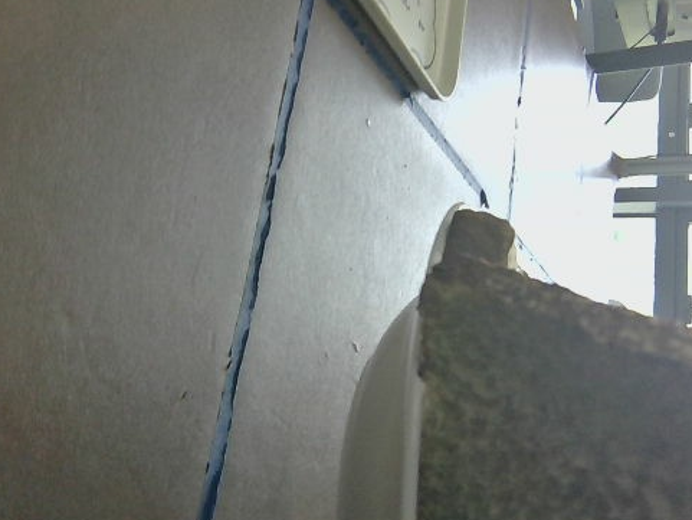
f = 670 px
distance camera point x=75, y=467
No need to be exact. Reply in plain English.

From where the picture was taken, point x=75, y=467 is about 0.21 m away.

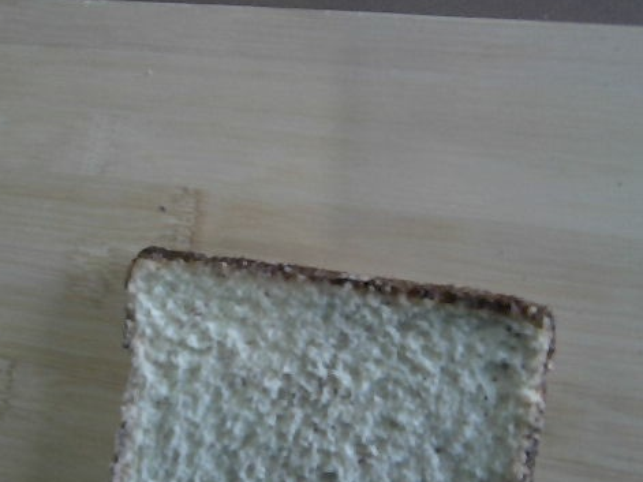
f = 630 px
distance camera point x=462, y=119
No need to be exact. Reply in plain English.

From where the picture was taken, point x=462, y=119 is about 0.17 m away.

